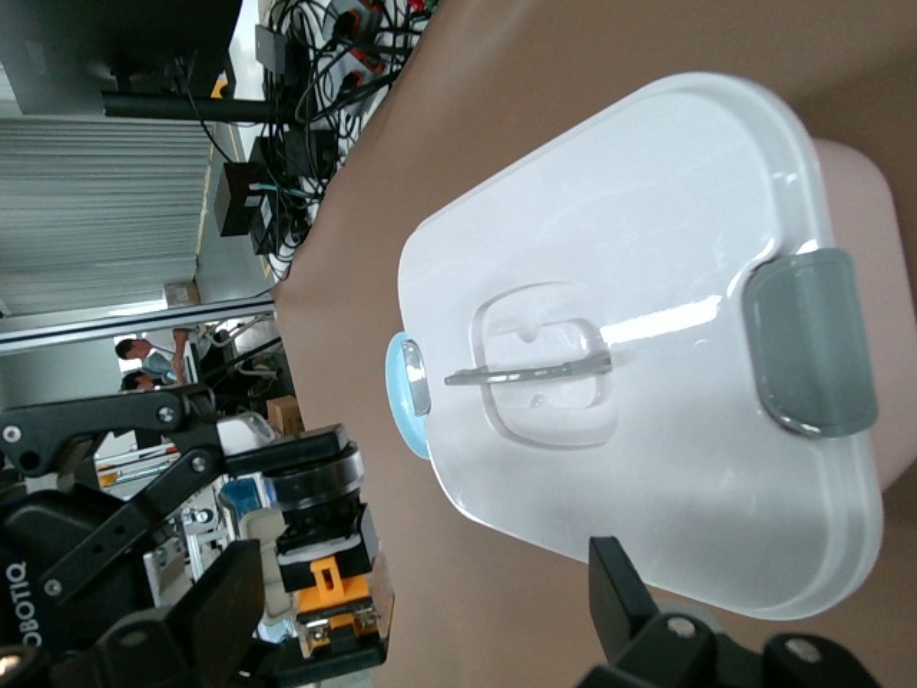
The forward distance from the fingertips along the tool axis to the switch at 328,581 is 7.1 centimetres.
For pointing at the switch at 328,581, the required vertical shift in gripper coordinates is down.
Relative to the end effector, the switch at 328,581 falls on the left.
